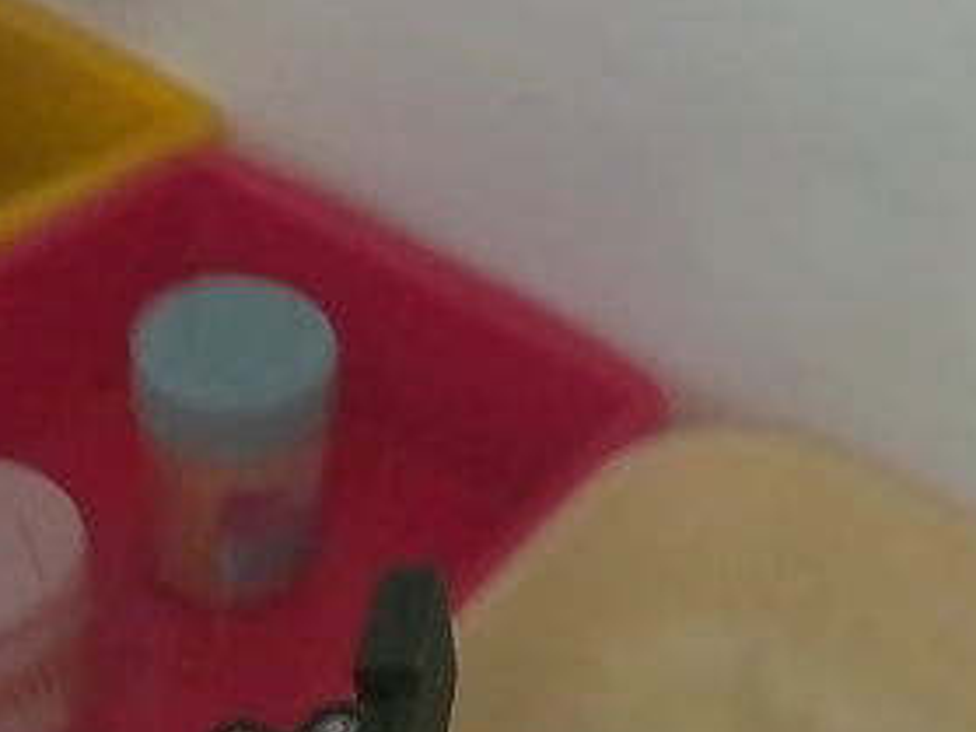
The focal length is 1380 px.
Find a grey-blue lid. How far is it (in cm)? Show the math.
Pixel: (232, 351)
Edge pixels: (134, 367), (334, 367)
Size in the image = 334 - 134 = 200 px
Real size ≈ 4.7 cm
Depth = focal length · real size / size in the image = 1380 · 4.7 / 200 = 32.4 cm
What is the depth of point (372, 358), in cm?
41.9
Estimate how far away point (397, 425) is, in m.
0.427
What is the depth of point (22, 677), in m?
0.280
